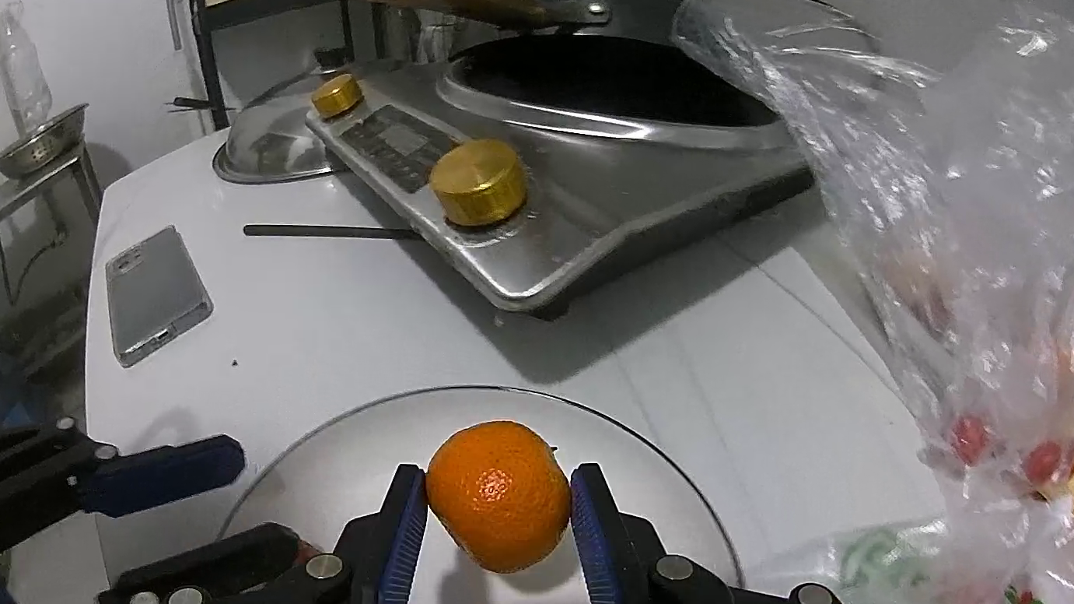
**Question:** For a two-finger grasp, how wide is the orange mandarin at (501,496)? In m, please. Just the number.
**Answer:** 0.033

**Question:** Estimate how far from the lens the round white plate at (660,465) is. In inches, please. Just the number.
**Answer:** 6.3

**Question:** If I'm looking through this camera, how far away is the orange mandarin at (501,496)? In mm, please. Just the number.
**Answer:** 108

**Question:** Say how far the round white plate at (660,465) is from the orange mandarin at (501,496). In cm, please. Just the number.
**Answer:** 7.7

